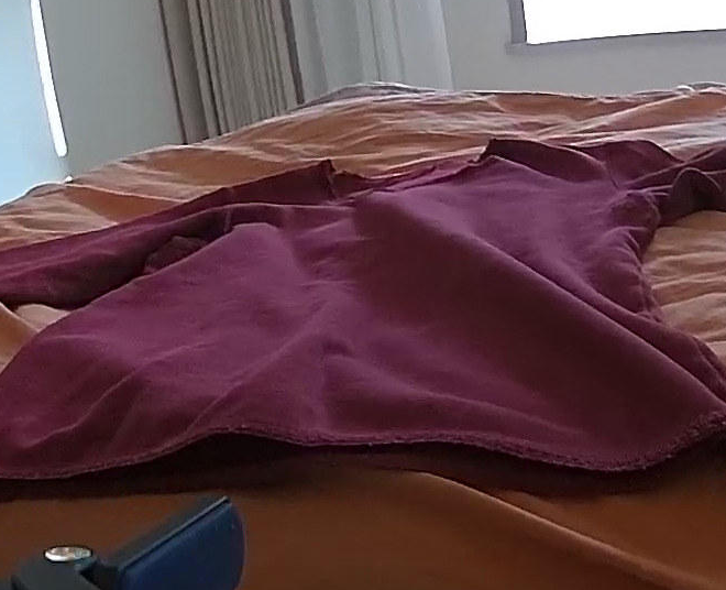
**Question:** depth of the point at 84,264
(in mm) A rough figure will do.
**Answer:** 596 mm.

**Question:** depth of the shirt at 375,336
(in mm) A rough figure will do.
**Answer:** 424 mm.

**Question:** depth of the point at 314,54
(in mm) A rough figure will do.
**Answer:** 2991 mm.

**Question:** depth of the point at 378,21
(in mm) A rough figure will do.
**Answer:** 2851 mm.

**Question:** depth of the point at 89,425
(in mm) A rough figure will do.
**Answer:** 354 mm.

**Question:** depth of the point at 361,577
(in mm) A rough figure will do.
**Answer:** 277 mm.

